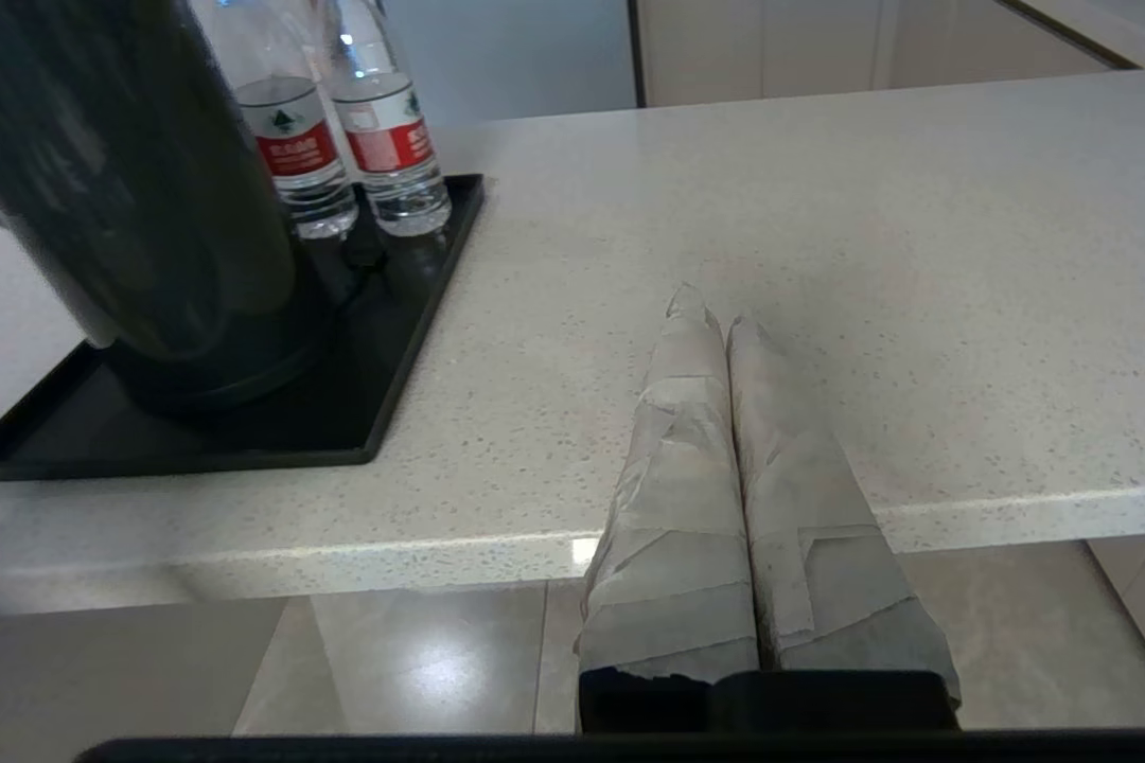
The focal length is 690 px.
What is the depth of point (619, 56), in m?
1.76
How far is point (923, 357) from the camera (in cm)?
43.2
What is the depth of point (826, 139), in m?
0.69
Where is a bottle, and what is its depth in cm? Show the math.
Location: (367, 83)
Edges: (342, 129), (416, 101)
Size in pixels = sqrt((416 - 342)^2 + (129 - 101)^2) = 79 px
Actual size ≈ 6.2 cm
Depth = focal length * actual size / size in pixels = 690 * 6.2 / 79 = 54.2 cm
